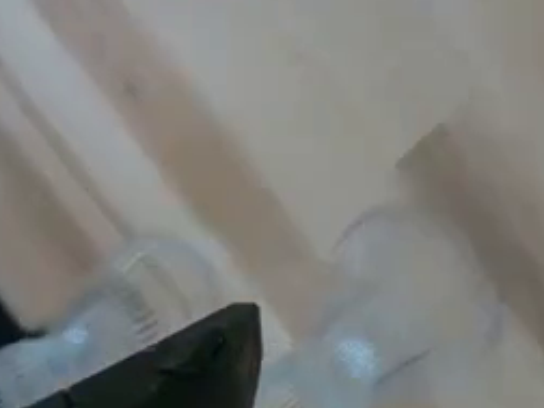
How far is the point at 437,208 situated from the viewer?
9.65 inches

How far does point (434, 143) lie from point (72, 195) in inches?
7.22

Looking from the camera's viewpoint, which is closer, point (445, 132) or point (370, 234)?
point (445, 132)

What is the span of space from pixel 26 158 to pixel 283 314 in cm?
14.6

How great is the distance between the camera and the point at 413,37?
23.1 cm

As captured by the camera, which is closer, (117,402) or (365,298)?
(117,402)

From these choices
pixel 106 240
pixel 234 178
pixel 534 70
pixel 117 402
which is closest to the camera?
pixel 117 402

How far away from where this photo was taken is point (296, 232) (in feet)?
0.93

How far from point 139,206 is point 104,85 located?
0.174 ft

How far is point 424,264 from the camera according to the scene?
0.26m

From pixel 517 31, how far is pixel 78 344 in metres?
0.21

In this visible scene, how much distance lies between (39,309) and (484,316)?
0.788ft

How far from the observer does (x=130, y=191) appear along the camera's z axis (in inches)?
12.91

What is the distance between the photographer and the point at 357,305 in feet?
0.91

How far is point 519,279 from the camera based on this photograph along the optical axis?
235mm

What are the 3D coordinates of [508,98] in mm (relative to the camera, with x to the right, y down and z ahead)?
(76, -35, 218)

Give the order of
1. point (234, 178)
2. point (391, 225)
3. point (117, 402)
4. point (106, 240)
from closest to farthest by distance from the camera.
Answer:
point (117, 402), point (391, 225), point (234, 178), point (106, 240)

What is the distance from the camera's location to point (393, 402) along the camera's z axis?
283 millimetres

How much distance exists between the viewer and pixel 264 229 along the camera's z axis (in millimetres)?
292

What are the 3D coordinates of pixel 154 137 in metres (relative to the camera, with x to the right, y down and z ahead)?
(-0.047, -0.028, 0.310)

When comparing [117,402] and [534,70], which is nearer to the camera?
[117,402]

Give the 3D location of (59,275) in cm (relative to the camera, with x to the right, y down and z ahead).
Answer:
(-10.1, 3.5, 37.3)

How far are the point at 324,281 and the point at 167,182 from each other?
3.19 inches
